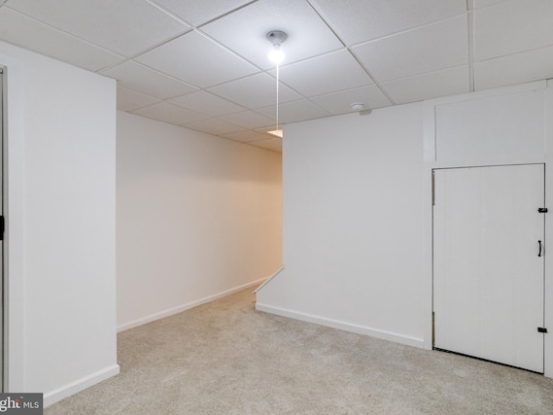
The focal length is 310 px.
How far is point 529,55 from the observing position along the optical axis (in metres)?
2.03

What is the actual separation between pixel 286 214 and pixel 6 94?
278cm

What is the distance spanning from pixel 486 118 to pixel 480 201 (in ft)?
2.42

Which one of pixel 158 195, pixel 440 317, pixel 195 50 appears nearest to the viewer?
pixel 195 50

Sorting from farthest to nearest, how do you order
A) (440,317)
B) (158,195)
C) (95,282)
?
1. (158,195)
2. (440,317)
3. (95,282)

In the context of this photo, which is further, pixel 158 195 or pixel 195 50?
pixel 158 195

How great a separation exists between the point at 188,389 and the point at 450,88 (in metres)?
3.23

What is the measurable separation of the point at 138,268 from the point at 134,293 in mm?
283

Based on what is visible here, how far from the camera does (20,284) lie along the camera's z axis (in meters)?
2.03

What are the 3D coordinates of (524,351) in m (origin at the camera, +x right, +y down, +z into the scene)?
(2.06, 1.19, 2.50)

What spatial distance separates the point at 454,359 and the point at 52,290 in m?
3.28

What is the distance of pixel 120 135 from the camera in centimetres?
345

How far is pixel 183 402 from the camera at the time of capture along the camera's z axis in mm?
2150

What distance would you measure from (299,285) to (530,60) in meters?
3.01

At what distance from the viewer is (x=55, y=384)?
221 cm

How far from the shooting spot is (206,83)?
2607 millimetres

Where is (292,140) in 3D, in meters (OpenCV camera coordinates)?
(0.20, -0.84, 3.87)

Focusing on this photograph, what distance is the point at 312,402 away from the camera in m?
2.14

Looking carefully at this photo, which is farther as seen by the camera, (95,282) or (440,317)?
(440,317)

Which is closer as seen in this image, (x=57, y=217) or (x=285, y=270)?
(x=57, y=217)

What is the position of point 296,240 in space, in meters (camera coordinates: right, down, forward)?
(0.26, 0.41, 3.85)

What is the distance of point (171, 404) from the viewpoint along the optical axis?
83.7 inches

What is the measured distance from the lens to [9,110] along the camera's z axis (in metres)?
1.99
